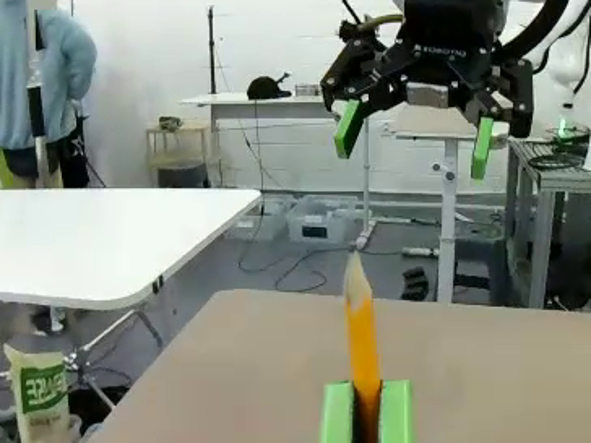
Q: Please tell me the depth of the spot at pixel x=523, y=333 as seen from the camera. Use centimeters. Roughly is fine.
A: 65 cm.
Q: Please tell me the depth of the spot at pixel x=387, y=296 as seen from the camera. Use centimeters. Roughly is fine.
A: 291 cm.
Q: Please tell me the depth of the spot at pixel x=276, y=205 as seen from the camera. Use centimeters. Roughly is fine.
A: 400 cm.
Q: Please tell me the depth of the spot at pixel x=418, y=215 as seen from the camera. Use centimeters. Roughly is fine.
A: 389 cm.
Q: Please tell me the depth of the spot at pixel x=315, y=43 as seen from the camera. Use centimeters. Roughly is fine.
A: 378 cm.
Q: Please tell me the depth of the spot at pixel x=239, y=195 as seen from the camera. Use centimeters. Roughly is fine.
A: 127 cm.
